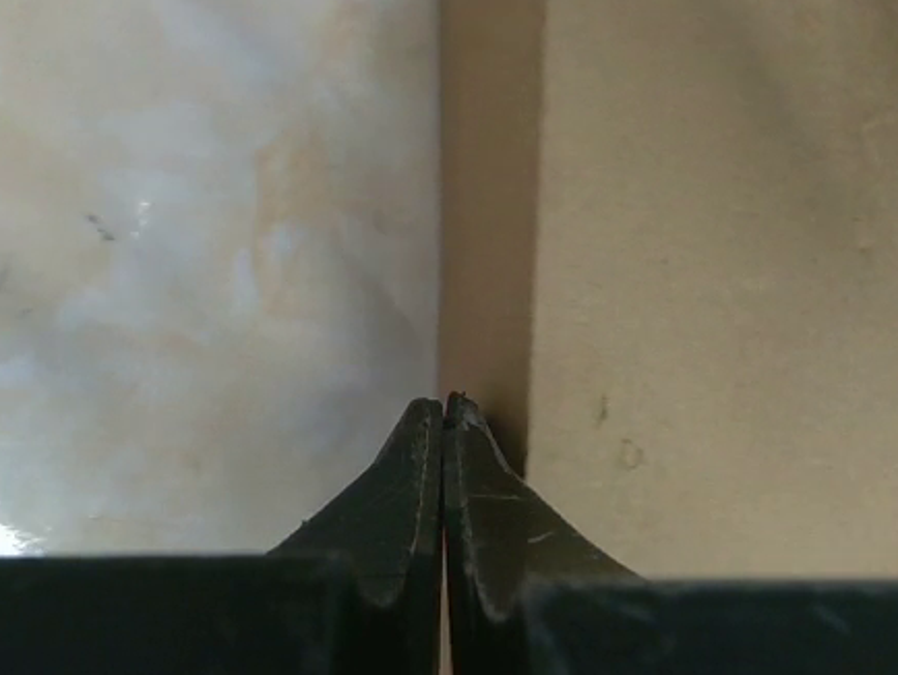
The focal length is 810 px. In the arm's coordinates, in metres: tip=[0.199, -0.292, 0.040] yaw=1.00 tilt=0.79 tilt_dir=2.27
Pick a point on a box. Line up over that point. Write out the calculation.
Box: at (729, 102)
Where the gripper would land: (409, 389)
Offset right in the image ≈ 0.040 m
Offset up in the image ≈ 0.055 m
Image right, in the arm's axes = (cos(yaw), sin(yaw)) = (cos(1.00), sin(1.00)) = (0.540, 0.841)
Image up, in the arm's axes = (-sin(yaw), cos(yaw)) = (-0.841, 0.540)
Move = offset right × image right + offset up × image up = 0.040 × (0.540, 0.841) + 0.055 × (-0.841, 0.540) = (-0.025, 0.063) m
Target = tip + move = (0.199, -0.292) + (-0.025, 0.063) = (0.174, -0.229) m
Length of the move = √((-0.025)² + 0.063²) = 0.068 m
Lined up already (within 0.02 m)? 0.068 ≥ 0.02, so no
